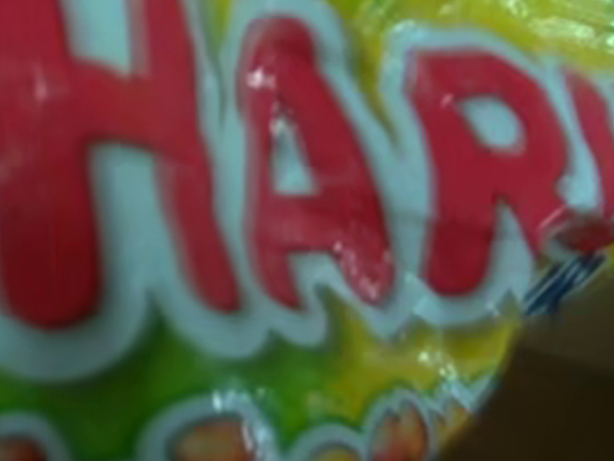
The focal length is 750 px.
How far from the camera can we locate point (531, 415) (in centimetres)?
49.5

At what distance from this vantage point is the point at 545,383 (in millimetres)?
527

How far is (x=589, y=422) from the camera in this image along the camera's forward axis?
0.547 m

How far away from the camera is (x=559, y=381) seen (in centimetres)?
54.5
